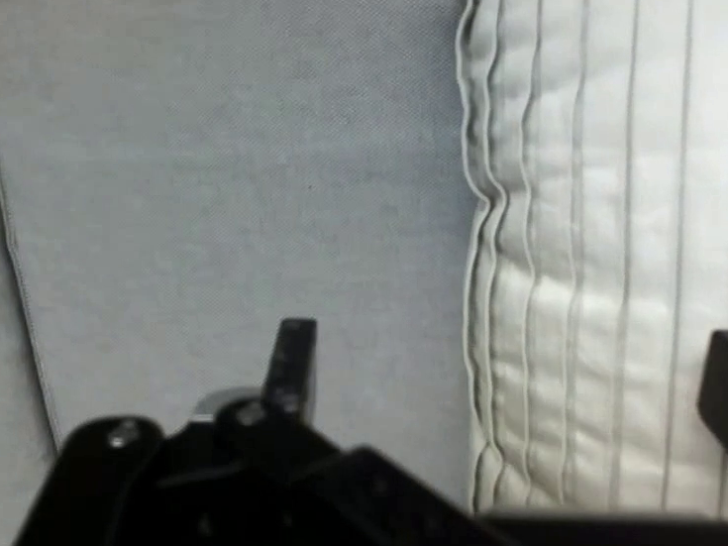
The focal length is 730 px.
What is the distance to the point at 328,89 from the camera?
1.016ft

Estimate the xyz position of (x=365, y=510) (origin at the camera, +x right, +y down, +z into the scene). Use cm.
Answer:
(0.0, 2.9, 8.7)

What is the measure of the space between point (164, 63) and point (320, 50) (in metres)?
0.07

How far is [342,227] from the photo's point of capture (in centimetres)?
33.0

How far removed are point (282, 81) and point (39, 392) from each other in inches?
8.83

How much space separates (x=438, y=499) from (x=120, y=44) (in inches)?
11.36

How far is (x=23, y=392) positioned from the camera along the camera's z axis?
401 millimetres

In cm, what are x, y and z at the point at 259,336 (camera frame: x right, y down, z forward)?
(-5.2, 3.1, 35.8)

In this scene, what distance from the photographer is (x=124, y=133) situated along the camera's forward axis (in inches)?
13.18

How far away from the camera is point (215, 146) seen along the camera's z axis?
328 mm

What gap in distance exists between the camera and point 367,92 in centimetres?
30.7

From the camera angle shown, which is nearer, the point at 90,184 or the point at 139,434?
the point at 139,434

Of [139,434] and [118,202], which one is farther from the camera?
[118,202]

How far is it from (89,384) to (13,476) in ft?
0.30

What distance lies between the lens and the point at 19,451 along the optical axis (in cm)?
41.8

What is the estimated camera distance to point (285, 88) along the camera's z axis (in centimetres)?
31.3

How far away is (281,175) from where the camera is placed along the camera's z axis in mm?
327

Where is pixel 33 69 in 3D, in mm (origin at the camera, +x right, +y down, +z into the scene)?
(-151, -93, 332)

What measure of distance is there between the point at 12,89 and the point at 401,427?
0.24m

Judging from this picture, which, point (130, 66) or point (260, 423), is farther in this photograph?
point (130, 66)

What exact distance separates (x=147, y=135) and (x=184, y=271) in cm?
6.7
